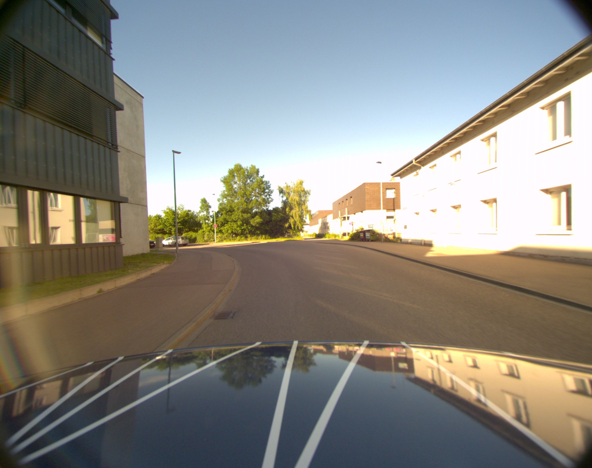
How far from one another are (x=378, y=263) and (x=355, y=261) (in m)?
1.17

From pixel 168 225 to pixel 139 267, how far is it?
31.6 m

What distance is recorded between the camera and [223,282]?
716 cm

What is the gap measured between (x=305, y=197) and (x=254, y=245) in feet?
74.2

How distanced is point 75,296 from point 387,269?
32.4 ft

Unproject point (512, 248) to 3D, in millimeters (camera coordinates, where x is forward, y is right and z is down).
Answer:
(8755, 9131, 614)

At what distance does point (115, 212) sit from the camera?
7.85 meters

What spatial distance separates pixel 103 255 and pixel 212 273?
3650mm

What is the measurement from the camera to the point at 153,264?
10326mm

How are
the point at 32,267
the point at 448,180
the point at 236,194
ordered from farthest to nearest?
the point at 236,194
the point at 448,180
the point at 32,267

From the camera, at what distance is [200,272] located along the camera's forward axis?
29.8 feet

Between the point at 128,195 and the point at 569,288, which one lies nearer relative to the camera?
the point at 569,288

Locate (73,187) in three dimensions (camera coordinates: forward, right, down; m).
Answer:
(6.45, -6.82, -1.43)

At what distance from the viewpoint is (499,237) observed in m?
9.32

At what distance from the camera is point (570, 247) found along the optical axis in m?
6.80

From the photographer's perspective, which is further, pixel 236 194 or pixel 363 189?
pixel 236 194

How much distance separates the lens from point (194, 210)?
41183 millimetres

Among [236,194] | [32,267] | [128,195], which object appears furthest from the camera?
[236,194]

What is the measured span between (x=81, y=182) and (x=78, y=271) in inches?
111

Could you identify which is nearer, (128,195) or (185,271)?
(185,271)

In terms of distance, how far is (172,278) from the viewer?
25.4 ft

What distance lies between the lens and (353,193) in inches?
1254

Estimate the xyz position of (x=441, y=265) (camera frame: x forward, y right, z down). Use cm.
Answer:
(843, 592, 128)
